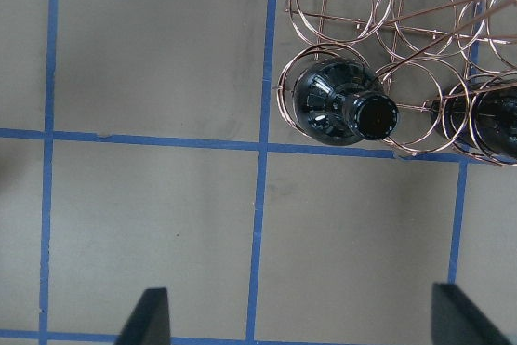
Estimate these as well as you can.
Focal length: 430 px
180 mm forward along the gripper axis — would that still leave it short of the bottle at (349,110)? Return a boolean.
False
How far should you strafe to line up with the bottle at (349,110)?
37 mm right.
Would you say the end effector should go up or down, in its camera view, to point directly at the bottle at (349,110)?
Up.
